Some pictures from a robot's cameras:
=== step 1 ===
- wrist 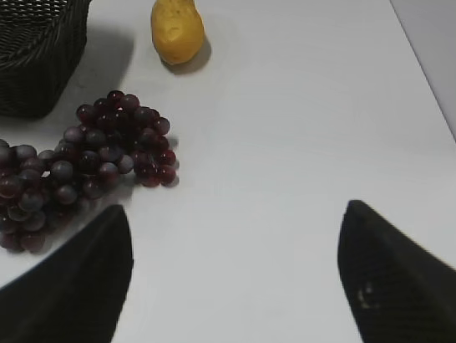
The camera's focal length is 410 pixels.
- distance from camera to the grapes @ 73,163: 12.4 inches
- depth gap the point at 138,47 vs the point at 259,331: 7.4 inches
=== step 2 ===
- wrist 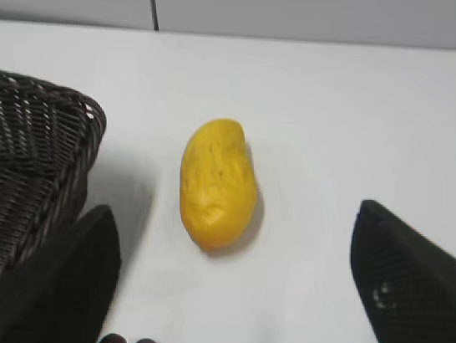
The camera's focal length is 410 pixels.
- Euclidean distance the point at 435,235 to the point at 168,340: 9.0 inches
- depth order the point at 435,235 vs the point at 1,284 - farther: the point at 435,235
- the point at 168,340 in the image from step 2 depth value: 11.2 inches
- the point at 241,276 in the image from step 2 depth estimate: 12.5 inches
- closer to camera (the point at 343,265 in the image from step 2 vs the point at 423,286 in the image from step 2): the point at 423,286 in the image from step 2
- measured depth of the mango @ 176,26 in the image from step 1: 17.1 inches
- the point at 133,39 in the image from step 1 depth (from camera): 19.0 inches
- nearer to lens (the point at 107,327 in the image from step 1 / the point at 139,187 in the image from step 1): the point at 107,327 in the image from step 1
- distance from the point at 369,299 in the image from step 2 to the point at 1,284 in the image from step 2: 3.4 inches
